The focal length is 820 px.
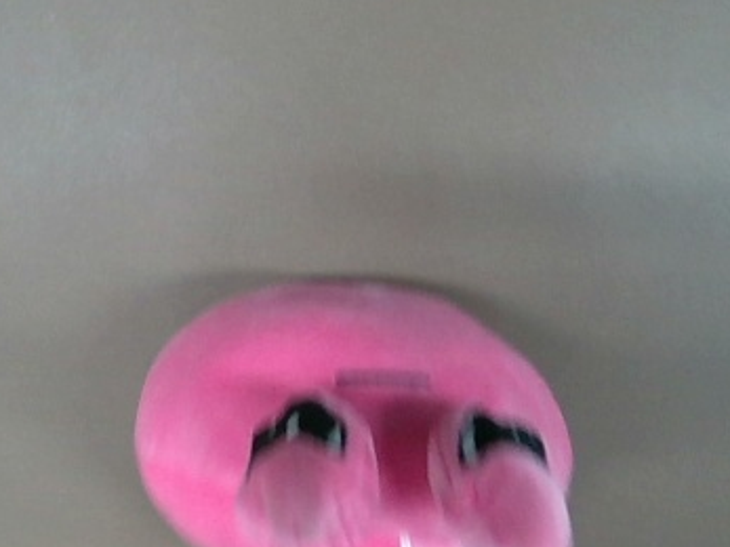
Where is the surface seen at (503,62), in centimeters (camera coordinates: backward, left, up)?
(-41.3, -6.7, 10.4)

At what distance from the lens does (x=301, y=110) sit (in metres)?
0.407

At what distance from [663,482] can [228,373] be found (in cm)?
26.7

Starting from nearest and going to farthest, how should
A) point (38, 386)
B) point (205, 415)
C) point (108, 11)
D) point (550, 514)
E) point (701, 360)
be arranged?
point (550, 514) → point (205, 415) → point (108, 11) → point (38, 386) → point (701, 360)

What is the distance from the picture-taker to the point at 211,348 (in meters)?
0.325

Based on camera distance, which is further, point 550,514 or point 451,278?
point 451,278

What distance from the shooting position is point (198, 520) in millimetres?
324

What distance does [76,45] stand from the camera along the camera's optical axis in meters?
0.391

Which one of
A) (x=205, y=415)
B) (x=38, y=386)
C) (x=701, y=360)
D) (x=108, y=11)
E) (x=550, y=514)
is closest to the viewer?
(x=550, y=514)

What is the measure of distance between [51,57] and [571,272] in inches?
11.18

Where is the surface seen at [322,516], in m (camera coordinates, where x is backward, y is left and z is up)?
(-0.260, 0.014, -0.078)

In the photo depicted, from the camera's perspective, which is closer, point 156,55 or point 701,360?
point 156,55

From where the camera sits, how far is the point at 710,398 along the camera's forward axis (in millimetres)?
451

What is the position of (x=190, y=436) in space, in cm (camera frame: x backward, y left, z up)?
(-31.6, 6.9, -6.4)

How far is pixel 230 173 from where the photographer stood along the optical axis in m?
0.409

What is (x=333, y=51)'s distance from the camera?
15.92 inches

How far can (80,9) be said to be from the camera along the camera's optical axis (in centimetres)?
38.9

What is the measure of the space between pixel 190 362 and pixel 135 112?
143 millimetres

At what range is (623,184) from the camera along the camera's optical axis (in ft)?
1.406

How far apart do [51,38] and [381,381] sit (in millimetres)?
240

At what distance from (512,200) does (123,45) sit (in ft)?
0.687

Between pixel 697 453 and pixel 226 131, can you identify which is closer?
pixel 226 131

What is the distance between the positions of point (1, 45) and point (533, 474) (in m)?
0.318
